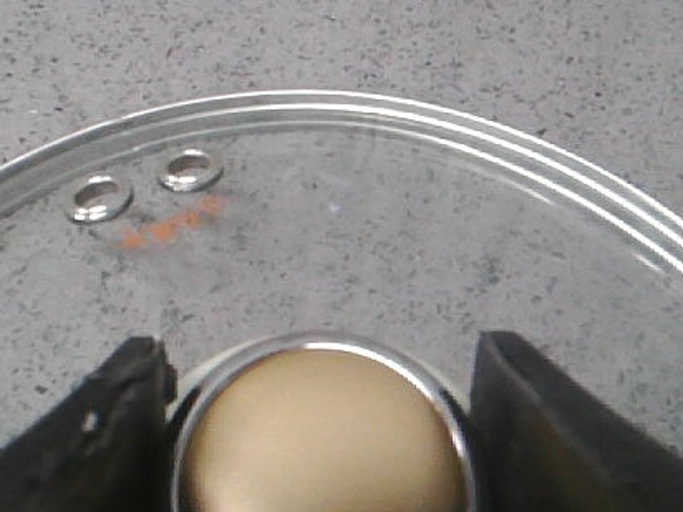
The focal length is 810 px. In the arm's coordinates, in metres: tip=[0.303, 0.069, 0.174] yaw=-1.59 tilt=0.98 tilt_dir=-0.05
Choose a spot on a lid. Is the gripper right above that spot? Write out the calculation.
Lid: pixel (224, 222)
Spot straight below the gripper: (316, 430)
Error right in the image ≈ -0.020 m
Error up in the image ≈ 0.079 m
Image right, in the arm's axes = (cos(yaw), sin(yaw)) = (cos(-1.59), sin(-1.59)) = (-0.019, -1.000)
Image up, in the arm's axes = (-sin(yaw), cos(yaw)) = (1.000, -0.019)
Move = error right × image right + error up × image up = -0.020 × (-0.019, -1.000) + 0.079 × (1.000, -0.019) = (0.079, 0.018) m
Goal = tip + move = (0.303, 0.069) + (0.079, 0.018) = (0.382, 0.087) m
Distance to move = √(0.079² + 0.018²) = 0.081 m
Lined up (within 0.02 m)? 0.081 ≥ 0.02, so no
